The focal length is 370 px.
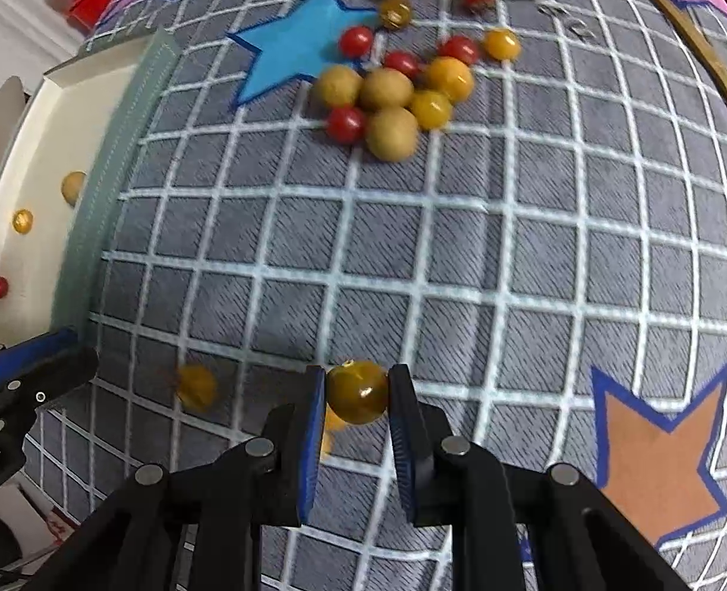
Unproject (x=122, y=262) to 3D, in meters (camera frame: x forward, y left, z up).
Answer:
(0.197, 0.155, 0.020)

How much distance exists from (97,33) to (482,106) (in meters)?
0.443

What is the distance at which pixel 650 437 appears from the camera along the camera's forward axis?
0.132m

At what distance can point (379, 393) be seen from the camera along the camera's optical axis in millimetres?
111

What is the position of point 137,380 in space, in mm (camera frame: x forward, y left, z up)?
(185, 135, -52)

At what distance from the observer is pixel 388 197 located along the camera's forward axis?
0.173 meters

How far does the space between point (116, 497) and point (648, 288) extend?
0.712 ft

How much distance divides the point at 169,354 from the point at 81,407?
103mm

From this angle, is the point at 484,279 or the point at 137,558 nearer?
the point at 137,558

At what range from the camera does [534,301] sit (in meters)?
0.154

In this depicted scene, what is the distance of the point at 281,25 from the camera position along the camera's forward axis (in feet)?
0.664

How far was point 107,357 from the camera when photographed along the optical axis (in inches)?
7.56

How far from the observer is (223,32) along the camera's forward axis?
8.40 inches

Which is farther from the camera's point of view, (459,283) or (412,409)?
(459,283)

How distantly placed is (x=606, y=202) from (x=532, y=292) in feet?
0.212

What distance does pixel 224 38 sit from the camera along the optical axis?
212 millimetres

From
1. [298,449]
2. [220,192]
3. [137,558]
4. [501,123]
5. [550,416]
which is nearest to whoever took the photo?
[137,558]

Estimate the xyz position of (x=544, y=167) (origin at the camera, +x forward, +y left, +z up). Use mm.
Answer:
(159, -91, 63)

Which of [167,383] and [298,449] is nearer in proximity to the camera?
[298,449]

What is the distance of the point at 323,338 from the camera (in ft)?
0.553

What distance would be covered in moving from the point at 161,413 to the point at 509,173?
8.93 inches

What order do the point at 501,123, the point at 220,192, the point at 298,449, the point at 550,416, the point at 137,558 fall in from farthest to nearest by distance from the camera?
the point at 220,192, the point at 501,123, the point at 550,416, the point at 298,449, the point at 137,558

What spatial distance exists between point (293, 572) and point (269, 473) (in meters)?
0.138
